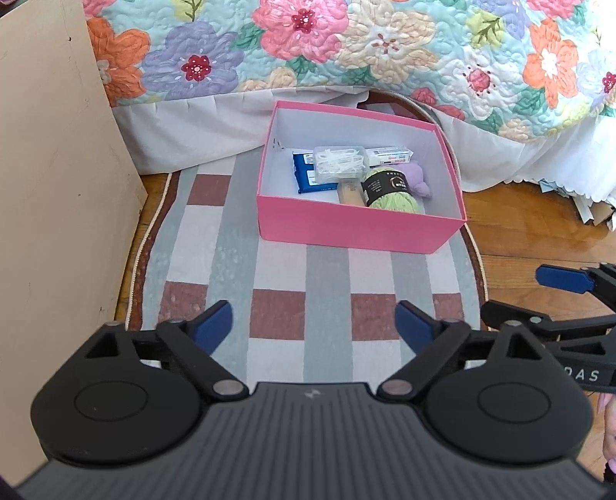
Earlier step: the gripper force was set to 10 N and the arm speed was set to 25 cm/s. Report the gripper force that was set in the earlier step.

The gripper force was set to 10 N.

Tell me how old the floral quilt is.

I can't tell the quilt's age from this photo.

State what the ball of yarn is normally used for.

Yarn is normally used for knitting or crocheting.

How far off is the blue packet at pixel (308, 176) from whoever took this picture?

47.4 centimeters

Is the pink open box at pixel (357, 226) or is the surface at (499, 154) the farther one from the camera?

the surface at (499, 154)

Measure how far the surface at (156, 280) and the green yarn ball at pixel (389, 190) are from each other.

36.4 centimeters

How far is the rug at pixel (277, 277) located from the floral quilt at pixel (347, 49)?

36.3 centimeters

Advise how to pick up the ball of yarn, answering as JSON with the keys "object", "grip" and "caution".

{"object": "ball of yarn", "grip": "close gently around its middle", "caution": "avoid snagging loose strands"}

